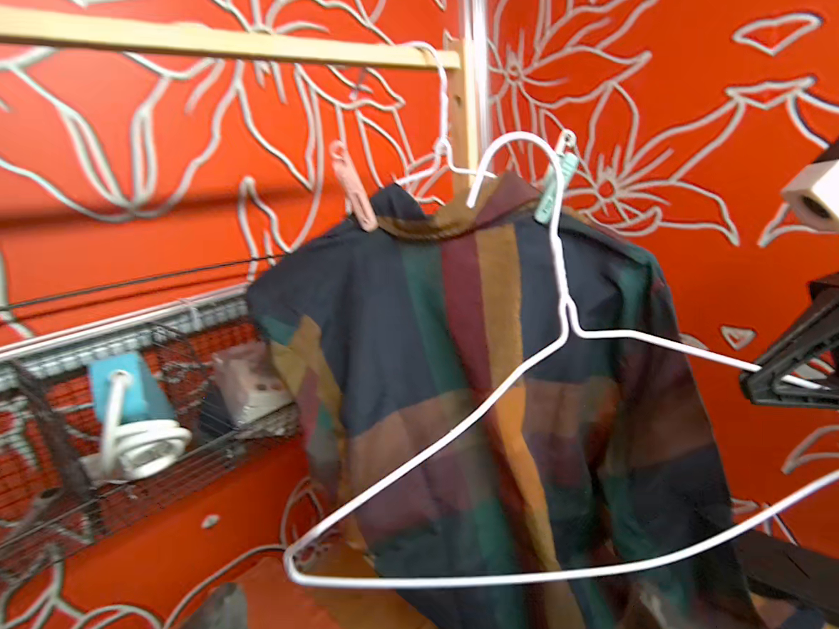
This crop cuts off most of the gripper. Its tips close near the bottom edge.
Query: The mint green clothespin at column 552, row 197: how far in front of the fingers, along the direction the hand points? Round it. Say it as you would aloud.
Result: Thirty-six centimetres
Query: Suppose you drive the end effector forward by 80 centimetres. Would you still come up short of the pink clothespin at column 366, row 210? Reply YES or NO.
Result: NO
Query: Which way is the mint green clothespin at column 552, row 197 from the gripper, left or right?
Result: Right
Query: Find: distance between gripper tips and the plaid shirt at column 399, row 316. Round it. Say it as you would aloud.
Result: Thirty-five centimetres
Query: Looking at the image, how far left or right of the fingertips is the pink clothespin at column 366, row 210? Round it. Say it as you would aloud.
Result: Left six centimetres
